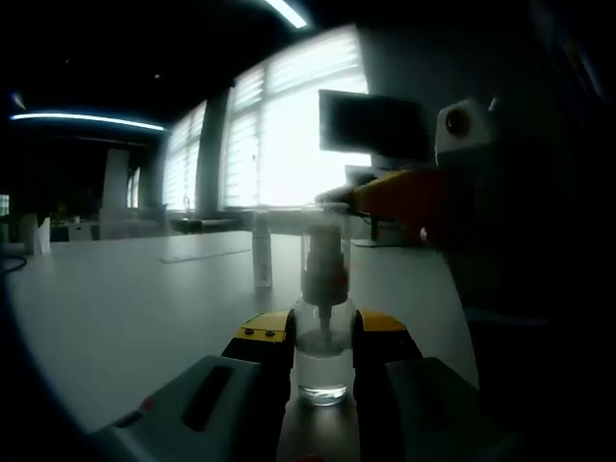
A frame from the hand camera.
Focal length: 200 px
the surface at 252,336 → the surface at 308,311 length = 2.9 cm.
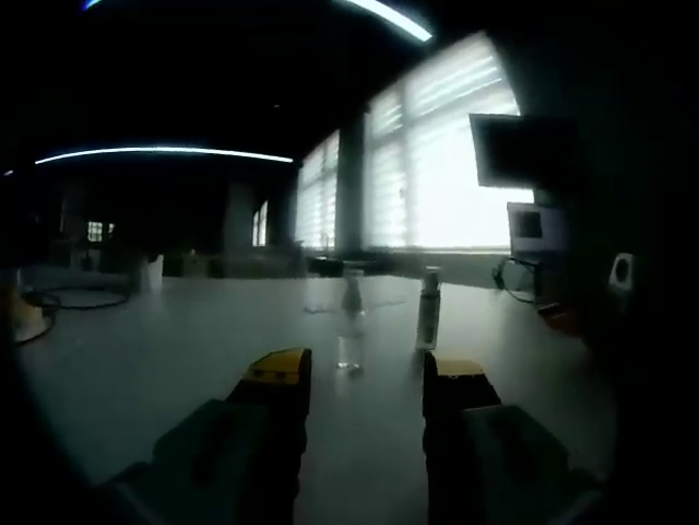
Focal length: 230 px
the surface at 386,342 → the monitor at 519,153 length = 97.5 cm.
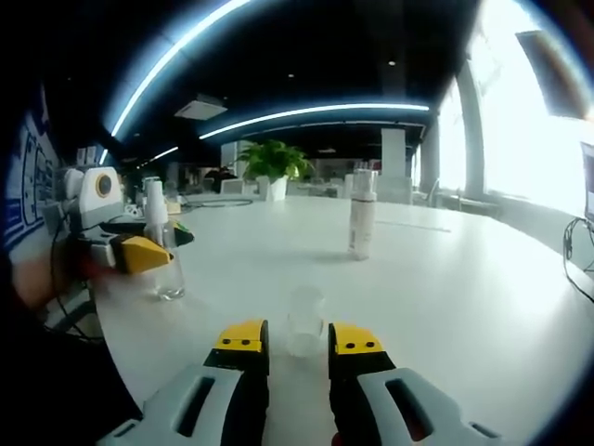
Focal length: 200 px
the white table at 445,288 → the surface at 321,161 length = 554.3 cm.
